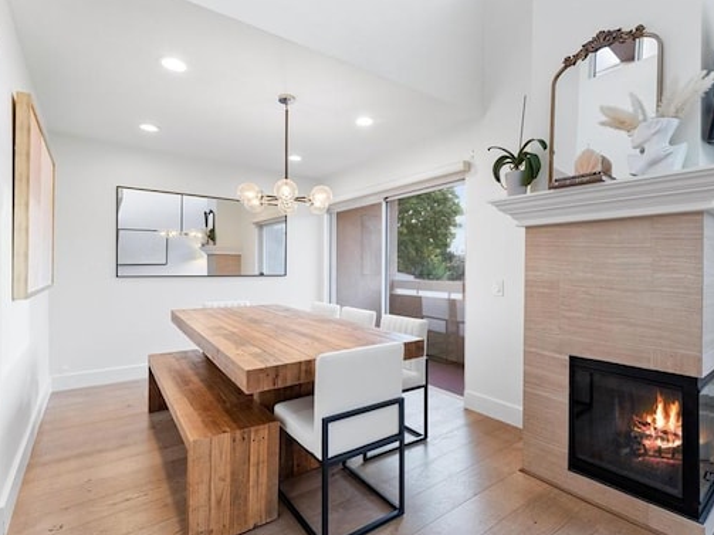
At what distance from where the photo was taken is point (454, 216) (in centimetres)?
361

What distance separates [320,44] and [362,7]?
0.45 meters

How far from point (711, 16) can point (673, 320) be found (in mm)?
1488

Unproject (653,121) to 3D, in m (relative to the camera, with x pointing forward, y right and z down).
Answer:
(1.70, 1.33, -0.65)

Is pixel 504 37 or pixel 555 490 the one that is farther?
pixel 504 37

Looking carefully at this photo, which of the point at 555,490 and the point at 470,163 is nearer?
the point at 555,490

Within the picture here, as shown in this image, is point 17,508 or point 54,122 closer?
point 17,508

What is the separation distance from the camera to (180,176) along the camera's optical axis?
4300 mm

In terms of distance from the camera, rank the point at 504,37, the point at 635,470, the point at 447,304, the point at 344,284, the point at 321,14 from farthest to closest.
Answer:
the point at 344,284
the point at 447,304
the point at 504,37
the point at 321,14
the point at 635,470

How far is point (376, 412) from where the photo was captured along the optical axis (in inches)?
69.7

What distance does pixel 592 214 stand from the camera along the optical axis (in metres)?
1.87

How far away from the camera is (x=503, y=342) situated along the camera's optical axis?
2972mm

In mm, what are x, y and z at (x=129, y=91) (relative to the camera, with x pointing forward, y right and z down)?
(2757, -1585, -1232)

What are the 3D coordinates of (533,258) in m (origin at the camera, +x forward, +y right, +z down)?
(2.19, 1.01, -0.05)

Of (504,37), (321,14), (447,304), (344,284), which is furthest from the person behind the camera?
(344,284)

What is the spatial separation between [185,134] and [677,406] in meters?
4.00

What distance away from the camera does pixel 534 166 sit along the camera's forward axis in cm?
245

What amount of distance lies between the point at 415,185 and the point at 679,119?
2.32 metres

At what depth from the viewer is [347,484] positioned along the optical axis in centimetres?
209

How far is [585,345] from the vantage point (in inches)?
76.4

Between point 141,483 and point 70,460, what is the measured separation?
60 centimetres

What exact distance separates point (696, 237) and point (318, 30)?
2.14 meters

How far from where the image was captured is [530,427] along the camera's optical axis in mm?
2207
